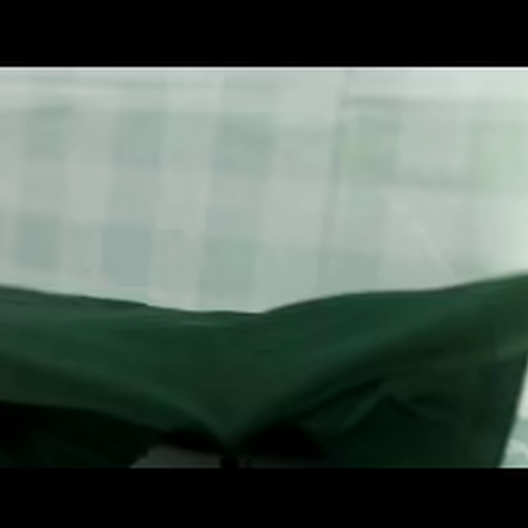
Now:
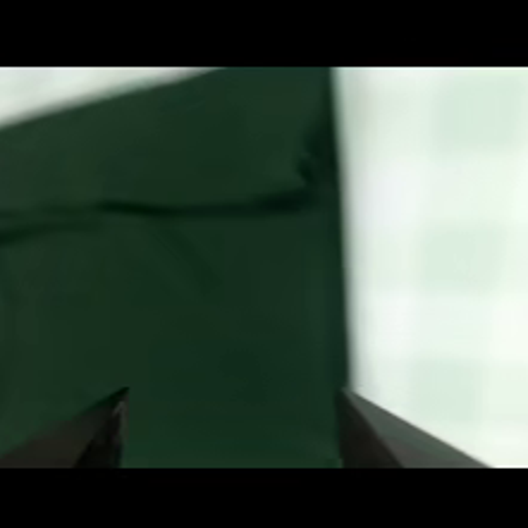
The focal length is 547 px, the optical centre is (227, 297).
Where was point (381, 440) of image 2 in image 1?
on the gripper
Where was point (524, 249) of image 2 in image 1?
out of view
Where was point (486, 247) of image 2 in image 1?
out of view
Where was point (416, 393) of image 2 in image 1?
out of view
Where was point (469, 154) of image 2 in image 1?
out of view
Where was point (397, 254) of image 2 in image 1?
out of view
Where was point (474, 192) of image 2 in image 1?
out of view
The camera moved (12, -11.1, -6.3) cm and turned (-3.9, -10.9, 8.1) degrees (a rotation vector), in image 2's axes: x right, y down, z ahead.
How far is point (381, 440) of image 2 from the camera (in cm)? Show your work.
Same point in image 1: it moves with the camera, so can't triangulate
Estimated depth: about 15.3 cm
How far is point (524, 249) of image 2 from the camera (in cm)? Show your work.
Same point in image 1: out of view, so can't triangulate
Estimated depth: about 28.9 cm
